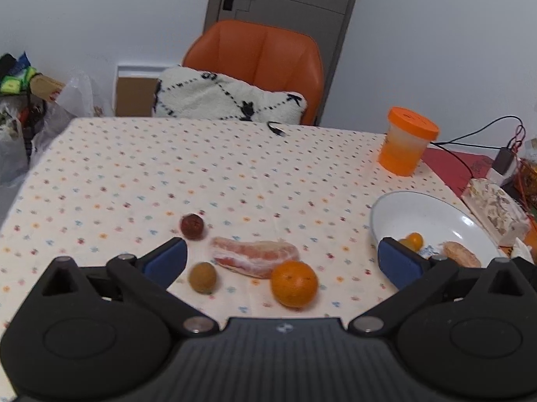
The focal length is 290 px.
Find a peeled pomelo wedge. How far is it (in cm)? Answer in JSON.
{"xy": [255, 257], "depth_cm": 25.7}
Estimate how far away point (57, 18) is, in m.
1.073
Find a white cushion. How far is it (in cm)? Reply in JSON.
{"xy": [224, 100], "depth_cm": 82.9}
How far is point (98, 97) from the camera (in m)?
1.283
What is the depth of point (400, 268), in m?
0.113
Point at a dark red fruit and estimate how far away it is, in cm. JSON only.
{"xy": [192, 225], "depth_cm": 27.2}
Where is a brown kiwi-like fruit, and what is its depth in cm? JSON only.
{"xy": [202, 277], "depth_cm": 22.5}
